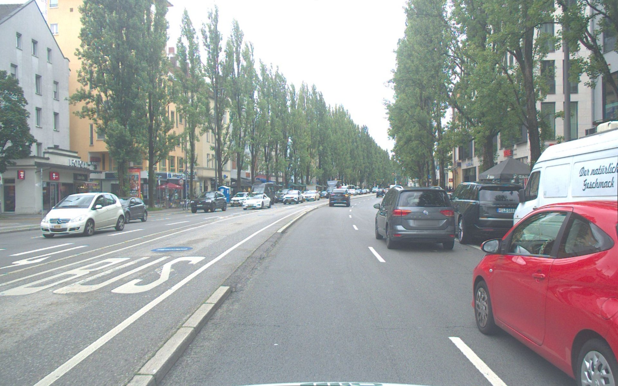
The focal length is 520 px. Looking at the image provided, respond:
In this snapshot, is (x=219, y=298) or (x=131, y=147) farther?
(x=131, y=147)

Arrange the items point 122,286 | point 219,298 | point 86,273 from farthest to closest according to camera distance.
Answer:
point 86,273, point 122,286, point 219,298

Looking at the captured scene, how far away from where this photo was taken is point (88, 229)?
19660mm

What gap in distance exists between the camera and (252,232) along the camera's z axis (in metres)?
17.4

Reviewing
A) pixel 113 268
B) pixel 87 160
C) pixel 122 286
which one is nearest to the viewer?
pixel 122 286

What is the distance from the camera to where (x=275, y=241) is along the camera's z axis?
1498cm

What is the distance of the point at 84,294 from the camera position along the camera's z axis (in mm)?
7224

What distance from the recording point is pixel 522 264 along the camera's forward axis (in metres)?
4.89

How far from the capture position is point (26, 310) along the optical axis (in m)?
6.21

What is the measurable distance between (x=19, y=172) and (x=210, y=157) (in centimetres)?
3517

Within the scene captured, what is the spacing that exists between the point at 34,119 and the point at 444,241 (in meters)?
50.1

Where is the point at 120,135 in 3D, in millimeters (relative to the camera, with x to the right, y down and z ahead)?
(-16284, -4342, 43801)

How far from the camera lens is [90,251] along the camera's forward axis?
14014 mm

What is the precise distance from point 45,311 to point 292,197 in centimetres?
5690

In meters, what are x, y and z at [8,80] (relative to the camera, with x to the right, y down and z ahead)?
(-25.26, -8.57, 42.93)

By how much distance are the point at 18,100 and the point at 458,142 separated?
40.6 metres

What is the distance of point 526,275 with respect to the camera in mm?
4724

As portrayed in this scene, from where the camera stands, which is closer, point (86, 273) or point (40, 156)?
point (86, 273)

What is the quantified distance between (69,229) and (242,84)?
59.9 metres

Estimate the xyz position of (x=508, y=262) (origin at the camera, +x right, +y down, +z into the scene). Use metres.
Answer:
(1.95, 0.70, 5.24)

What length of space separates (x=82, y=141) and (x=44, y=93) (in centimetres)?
872

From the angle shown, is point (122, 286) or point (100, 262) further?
point (100, 262)

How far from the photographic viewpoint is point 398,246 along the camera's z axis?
13.6m
